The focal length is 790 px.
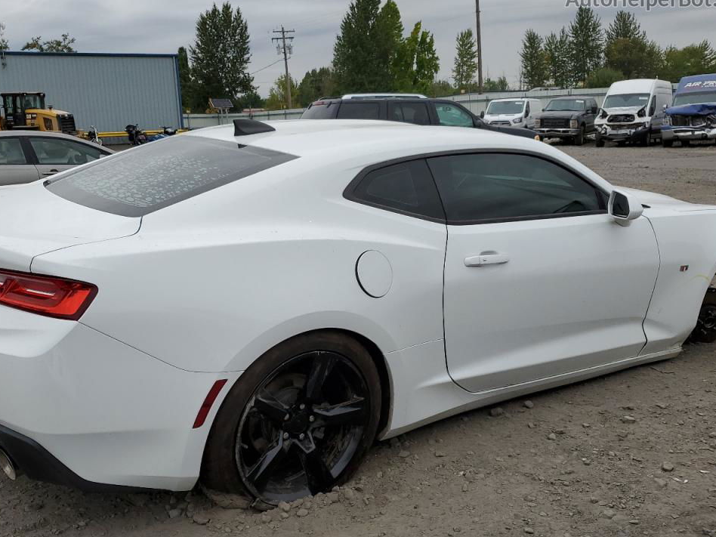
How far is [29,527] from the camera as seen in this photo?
2987 mm

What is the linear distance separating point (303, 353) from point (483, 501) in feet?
3.20

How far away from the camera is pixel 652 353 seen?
4519mm

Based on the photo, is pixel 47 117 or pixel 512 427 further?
pixel 47 117

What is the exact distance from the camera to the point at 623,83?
29873mm

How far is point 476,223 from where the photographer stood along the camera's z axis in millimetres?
3629

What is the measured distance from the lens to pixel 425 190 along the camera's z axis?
3.55 metres

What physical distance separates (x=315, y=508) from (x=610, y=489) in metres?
1.24

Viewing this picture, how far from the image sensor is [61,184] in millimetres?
3711

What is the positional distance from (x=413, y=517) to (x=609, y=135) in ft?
90.3

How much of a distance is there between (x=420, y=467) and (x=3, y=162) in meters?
8.49

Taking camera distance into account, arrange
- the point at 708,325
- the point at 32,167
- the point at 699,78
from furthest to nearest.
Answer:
the point at 699,78 → the point at 32,167 → the point at 708,325

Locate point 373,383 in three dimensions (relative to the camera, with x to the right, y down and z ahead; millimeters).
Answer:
(63, 473, 3225)

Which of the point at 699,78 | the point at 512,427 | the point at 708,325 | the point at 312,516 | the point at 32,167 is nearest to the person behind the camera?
the point at 312,516

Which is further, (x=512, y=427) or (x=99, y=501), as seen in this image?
(x=512, y=427)

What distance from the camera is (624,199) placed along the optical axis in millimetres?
4114

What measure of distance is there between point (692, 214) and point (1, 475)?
3.88 metres

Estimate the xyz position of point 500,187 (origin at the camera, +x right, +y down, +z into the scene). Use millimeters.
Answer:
(686, -388, 3850)

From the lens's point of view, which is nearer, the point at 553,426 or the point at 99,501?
the point at 99,501

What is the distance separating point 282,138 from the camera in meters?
3.61

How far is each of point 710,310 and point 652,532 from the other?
2503 mm

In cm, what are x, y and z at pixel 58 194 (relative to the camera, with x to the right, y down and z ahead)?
(-134, -33, 350)

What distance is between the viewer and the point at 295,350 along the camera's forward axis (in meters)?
2.95
